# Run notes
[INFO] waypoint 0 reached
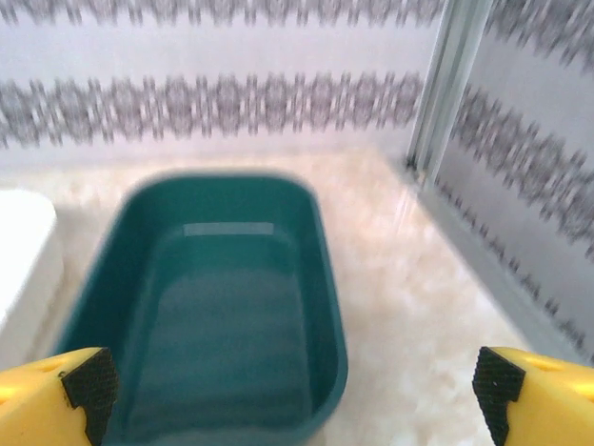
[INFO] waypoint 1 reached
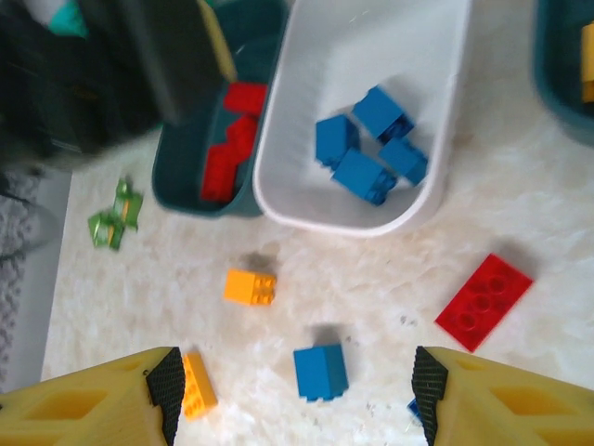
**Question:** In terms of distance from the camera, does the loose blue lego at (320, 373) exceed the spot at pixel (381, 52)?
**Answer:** Nope.

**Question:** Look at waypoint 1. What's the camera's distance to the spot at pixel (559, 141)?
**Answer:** About 0.257 m.

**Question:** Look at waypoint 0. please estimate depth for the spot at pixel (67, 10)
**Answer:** About 0.375 m.

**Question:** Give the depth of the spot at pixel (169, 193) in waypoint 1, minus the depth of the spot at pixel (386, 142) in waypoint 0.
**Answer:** -0.125 m.

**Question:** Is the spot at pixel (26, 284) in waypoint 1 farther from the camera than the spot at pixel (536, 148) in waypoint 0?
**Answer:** Yep.

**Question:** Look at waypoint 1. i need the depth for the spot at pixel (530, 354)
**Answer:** About 0.244 m.

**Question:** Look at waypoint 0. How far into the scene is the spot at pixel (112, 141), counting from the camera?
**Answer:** About 0.464 m.

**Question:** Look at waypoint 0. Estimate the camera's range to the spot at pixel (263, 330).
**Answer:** About 0.295 m.

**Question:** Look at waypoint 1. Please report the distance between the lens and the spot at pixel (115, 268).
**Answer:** About 0.566 m.

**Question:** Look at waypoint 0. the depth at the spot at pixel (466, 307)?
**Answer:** About 0.327 m.

